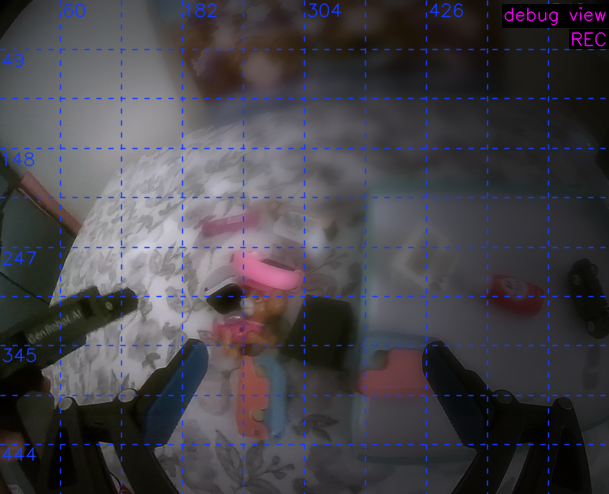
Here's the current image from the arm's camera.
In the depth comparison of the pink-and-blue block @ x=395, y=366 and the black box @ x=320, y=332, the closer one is the pink-and-blue block.
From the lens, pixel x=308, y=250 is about 8.8 in away.
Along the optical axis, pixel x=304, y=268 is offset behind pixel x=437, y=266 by 2.7 in.
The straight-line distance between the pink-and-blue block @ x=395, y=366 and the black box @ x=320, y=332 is 2.5 in.
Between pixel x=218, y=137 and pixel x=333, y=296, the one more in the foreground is pixel x=333, y=296.
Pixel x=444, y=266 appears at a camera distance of 6.8 in.
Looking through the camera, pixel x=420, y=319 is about 7.3 in away.
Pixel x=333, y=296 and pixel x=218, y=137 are 16.6 in apart.
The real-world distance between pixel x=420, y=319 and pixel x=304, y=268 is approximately 4.6 in.
